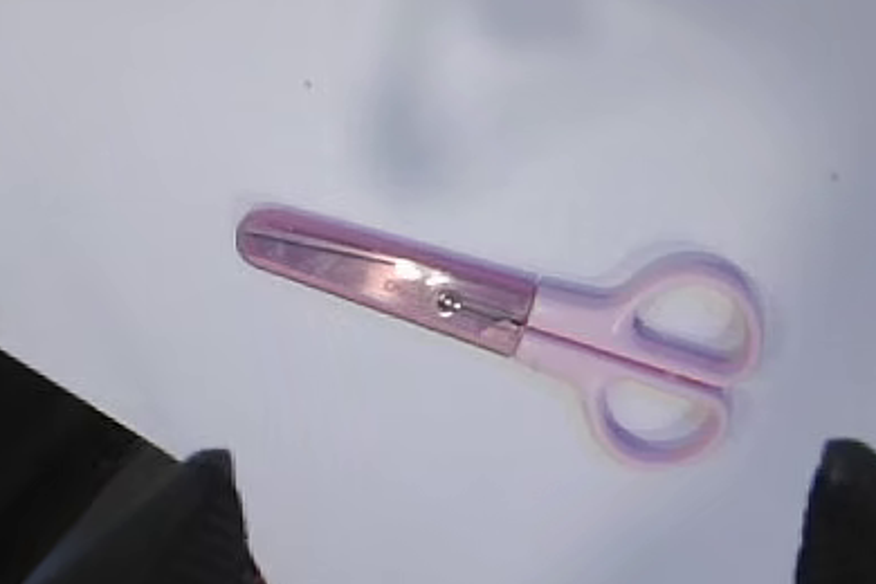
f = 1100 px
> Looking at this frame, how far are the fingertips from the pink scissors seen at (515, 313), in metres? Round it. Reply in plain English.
The pink scissors seen at (515, 313) sits 0.13 metres from the gripper's fingertips.
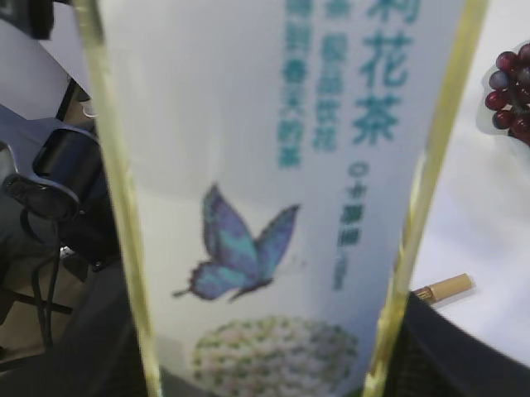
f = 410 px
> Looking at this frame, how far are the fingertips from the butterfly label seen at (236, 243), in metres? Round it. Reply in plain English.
The butterfly label seen at (236, 243) sits 0.07 metres from the gripper's fingertips.
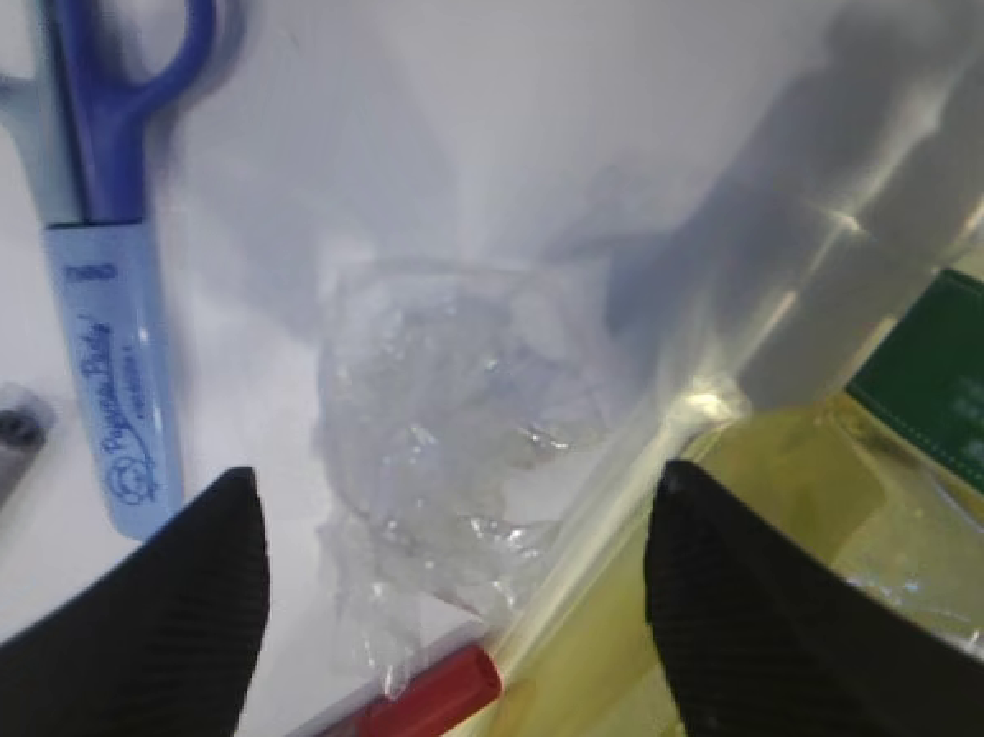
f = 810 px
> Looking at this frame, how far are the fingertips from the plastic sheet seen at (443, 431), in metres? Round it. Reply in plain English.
The plastic sheet seen at (443, 431) sits 0.05 metres from the gripper's fingertips.
